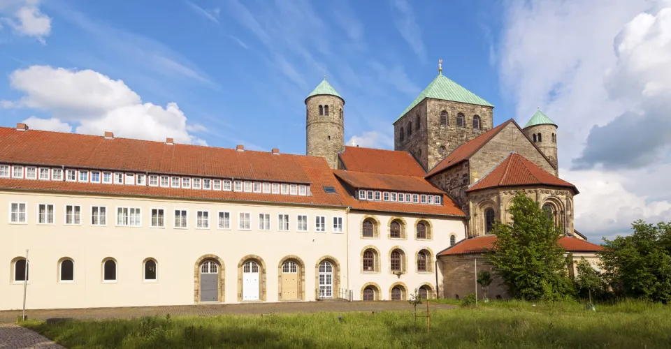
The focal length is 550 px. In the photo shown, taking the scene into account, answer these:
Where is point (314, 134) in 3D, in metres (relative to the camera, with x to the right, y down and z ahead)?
(-2.06, -4.02, 55.03)

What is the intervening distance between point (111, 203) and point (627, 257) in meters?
31.7

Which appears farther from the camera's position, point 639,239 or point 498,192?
point 498,192

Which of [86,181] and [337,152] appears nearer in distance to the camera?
[86,181]

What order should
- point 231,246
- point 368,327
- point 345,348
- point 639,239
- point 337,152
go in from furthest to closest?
point 337,152 → point 231,246 → point 639,239 → point 368,327 → point 345,348

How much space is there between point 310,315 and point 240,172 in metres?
18.0

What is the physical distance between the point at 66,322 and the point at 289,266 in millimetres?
19036

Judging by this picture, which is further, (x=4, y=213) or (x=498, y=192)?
(x=498, y=192)

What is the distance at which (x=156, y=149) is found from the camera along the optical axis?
41.6 m

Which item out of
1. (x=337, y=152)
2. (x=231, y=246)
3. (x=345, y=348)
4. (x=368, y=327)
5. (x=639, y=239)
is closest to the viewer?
(x=345, y=348)

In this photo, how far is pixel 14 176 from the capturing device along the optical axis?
3478cm

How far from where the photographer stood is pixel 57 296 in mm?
33969

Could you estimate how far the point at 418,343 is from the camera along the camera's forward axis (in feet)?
57.5

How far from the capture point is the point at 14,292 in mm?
33250

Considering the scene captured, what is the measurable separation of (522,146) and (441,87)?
1285cm

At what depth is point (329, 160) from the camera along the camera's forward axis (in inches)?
2136

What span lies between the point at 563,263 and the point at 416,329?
697 inches

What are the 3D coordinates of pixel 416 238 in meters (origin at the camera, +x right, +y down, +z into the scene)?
(6.58, 5.17, 44.50)

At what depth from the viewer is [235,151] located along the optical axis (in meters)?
44.9

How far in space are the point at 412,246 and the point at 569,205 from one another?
42.3 ft

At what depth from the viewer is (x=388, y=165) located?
53.7 m

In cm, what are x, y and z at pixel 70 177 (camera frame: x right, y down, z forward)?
(-1738, 21, 3606)

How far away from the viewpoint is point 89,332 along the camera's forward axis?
1972 cm
